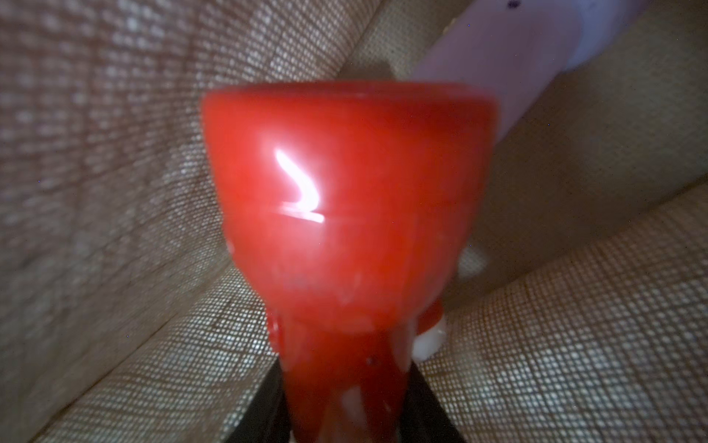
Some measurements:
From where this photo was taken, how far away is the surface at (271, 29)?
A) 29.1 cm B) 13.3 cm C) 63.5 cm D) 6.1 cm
D)

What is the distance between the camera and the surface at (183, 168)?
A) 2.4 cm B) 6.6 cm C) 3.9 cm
B)

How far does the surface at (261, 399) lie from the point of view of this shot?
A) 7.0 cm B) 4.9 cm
A)

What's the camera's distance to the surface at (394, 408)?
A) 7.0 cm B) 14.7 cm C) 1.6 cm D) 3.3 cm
A)

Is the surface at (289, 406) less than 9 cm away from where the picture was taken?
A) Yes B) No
A)

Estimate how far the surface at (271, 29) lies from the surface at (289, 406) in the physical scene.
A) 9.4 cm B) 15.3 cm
A)

